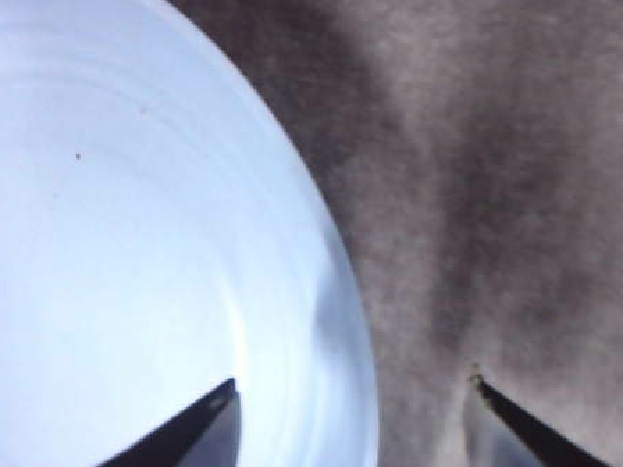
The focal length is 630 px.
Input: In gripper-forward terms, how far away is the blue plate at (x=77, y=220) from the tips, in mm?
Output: 51
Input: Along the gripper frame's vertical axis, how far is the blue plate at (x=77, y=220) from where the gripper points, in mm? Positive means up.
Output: 27
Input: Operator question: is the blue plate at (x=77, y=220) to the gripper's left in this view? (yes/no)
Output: Yes
